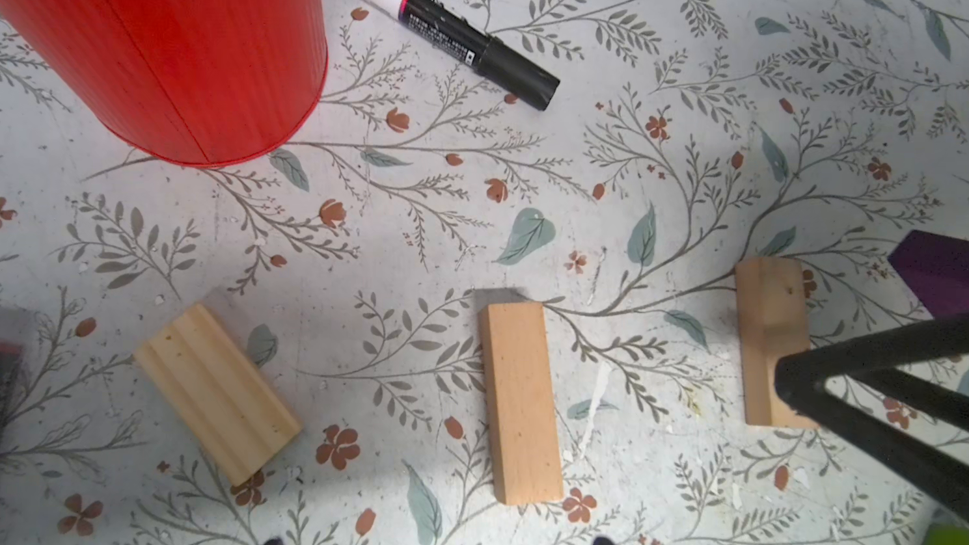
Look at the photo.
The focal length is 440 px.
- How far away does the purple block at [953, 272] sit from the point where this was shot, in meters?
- ~0.222 m
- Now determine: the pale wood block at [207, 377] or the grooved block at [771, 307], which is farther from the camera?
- The grooved block
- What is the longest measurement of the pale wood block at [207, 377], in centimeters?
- ~6.0 cm
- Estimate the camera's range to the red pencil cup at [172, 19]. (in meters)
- ~0.123 m
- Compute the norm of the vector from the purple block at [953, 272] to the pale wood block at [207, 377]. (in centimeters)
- ~35.4 cm
